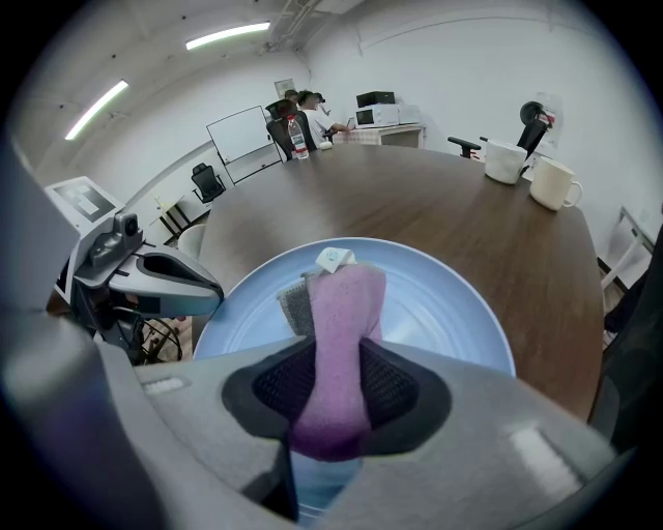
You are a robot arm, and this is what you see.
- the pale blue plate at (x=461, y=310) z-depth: 10.2 centimetres
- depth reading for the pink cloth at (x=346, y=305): 10.3 centimetres
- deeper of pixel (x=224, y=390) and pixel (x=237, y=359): pixel (x=237, y=359)
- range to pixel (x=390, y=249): 15.1 centimetres
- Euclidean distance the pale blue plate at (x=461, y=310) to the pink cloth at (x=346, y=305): 9.5 centimetres
